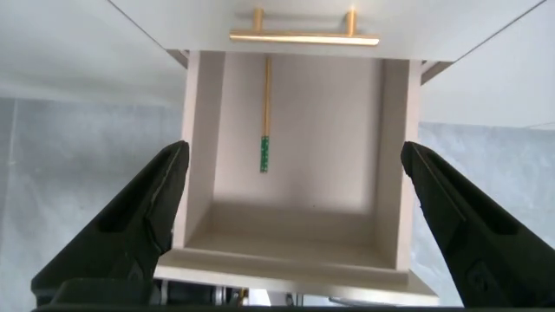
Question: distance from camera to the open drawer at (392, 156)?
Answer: Approx. 0.472 meters.

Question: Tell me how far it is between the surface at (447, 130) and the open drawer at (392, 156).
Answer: Approx. 0.540 meters.

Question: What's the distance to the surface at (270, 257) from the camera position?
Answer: Approx. 0.440 meters.

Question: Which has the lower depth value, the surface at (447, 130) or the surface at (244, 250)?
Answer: The surface at (244, 250).

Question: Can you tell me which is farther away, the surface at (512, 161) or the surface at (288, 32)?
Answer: The surface at (512, 161).

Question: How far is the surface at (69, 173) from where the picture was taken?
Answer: Approx. 0.980 meters.

